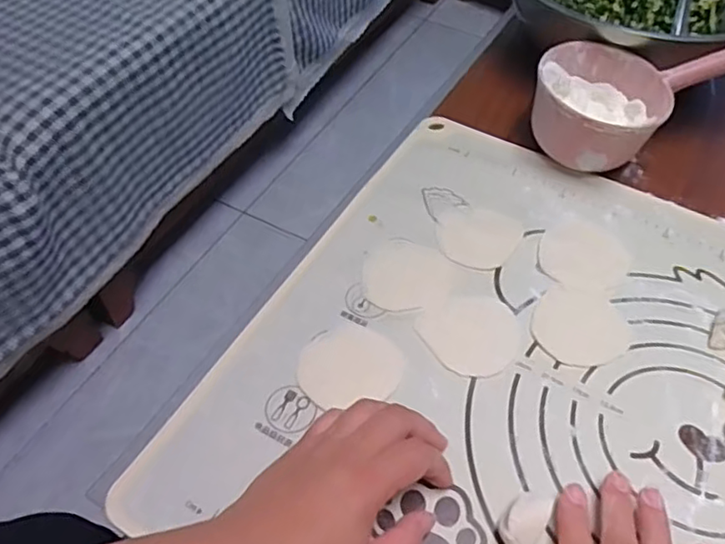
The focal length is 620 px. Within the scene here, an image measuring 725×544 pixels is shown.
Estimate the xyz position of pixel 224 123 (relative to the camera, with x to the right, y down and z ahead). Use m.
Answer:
(-0.228, -0.248, 1.044)

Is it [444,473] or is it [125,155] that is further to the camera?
[125,155]

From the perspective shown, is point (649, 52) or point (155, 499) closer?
point (155, 499)

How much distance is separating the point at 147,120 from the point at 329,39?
48.1 cm

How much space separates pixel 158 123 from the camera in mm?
913

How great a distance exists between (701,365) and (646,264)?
9.3 cm

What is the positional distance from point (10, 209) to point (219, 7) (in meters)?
0.413

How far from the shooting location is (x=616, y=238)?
51.5cm

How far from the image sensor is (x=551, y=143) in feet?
1.800

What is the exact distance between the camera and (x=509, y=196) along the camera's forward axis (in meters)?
0.549

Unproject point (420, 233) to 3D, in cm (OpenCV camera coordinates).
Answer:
(4.9, -3.3, 52.3)

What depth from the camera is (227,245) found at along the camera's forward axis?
3.866 ft

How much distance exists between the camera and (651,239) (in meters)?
0.518

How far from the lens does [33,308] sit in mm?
824

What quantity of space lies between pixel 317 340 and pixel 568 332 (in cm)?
19.0

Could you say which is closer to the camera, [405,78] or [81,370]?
[81,370]

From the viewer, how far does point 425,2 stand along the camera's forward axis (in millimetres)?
1712

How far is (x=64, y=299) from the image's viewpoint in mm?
866

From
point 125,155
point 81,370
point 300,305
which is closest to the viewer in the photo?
point 300,305

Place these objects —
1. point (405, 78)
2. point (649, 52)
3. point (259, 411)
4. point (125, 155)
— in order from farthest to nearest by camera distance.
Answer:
1. point (405, 78)
2. point (125, 155)
3. point (649, 52)
4. point (259, 411)

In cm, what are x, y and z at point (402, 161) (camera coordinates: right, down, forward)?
(3.7, -10.3, 57.4)

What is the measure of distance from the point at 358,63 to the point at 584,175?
1045mm

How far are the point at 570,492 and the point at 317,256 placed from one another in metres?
0.258
